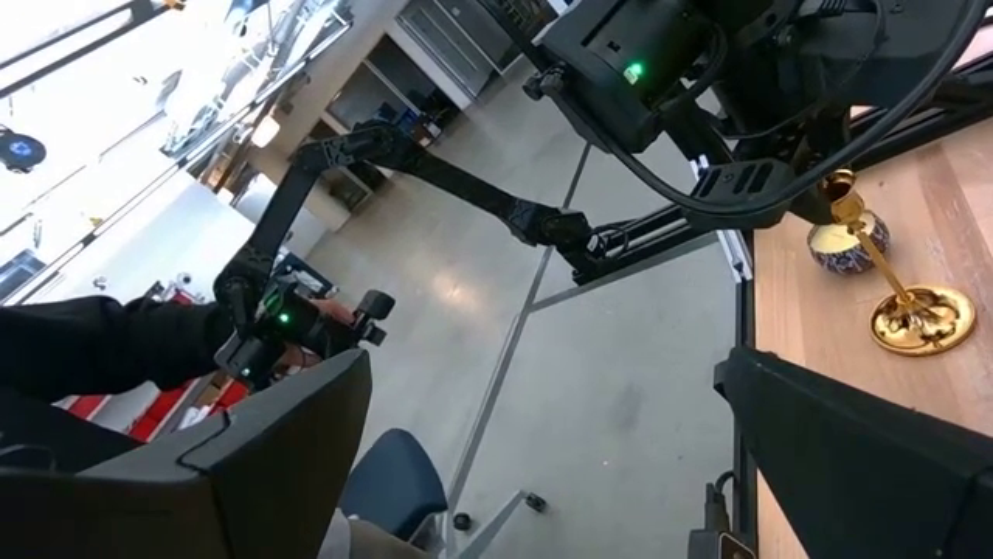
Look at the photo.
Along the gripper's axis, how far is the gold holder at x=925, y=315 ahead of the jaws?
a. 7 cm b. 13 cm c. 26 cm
c
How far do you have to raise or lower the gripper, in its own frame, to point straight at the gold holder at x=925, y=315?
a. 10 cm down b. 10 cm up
a
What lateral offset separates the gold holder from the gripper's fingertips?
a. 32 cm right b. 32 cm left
a
